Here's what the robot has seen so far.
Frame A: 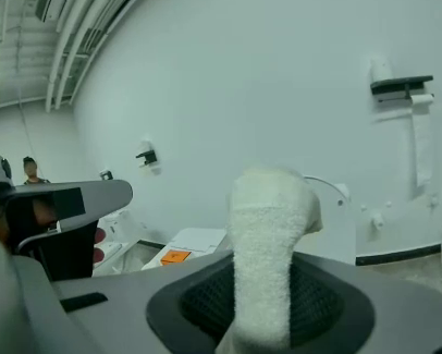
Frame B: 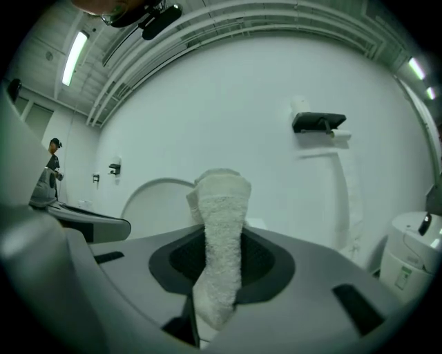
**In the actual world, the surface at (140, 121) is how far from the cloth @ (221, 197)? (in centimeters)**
118.8

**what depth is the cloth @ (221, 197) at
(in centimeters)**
8.9

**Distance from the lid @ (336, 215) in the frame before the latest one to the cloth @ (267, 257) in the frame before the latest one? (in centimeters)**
54.2

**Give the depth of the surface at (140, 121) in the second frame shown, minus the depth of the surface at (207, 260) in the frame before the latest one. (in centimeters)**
71.4

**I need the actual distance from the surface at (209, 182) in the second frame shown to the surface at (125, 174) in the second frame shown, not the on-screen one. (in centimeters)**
110.8

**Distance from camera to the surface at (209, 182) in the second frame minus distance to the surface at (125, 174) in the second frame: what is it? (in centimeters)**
-67.2

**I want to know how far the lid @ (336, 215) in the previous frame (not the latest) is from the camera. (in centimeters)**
46.8

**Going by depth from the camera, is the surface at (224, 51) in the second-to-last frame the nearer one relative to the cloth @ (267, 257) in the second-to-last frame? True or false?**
false

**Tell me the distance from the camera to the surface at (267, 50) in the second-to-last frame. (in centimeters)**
69.9

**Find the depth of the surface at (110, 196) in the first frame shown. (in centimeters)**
14.2

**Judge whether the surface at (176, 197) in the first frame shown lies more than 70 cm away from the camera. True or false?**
true

